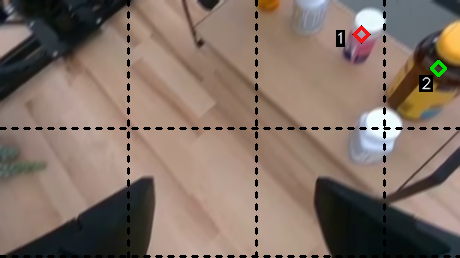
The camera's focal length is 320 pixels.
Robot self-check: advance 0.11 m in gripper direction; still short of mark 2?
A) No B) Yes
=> B)
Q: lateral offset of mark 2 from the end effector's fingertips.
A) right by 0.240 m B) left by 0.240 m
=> A)
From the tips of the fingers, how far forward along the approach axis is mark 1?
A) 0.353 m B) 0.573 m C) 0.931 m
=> A)
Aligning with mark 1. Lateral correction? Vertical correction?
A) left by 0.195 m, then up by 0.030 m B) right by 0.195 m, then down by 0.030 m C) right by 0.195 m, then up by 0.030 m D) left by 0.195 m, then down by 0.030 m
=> C)
